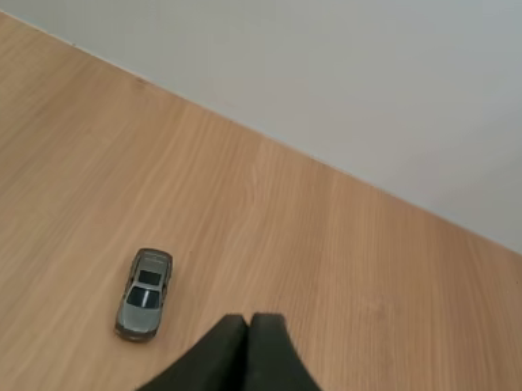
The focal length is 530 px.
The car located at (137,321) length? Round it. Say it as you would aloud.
six centimetres
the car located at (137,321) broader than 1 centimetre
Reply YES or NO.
YES
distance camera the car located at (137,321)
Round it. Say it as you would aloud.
thirty-three centimetres
